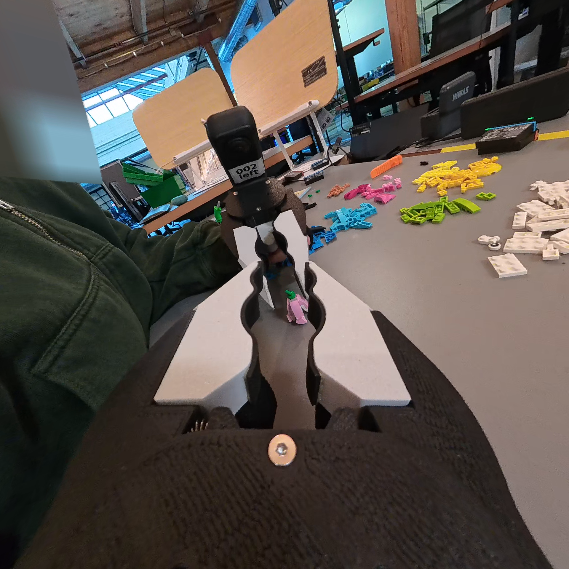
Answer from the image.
The point at <111, 193> lies at roughly 67 in from the camera.
The point at <342, 176> lies at roughly 23 in from the camera.
The point at <466, 9> lies at roughly 68 in from the camera.
The point at <46, 277> lies at roughly 7 in from the camera.
The point at <460, 421> lies at roughly 2 in from the camera.
The point at <118, 25> lies at roughly 171 in from the camera.
Going straight from the point at <460, 421> to the point at <118, 25> covers 279 in.
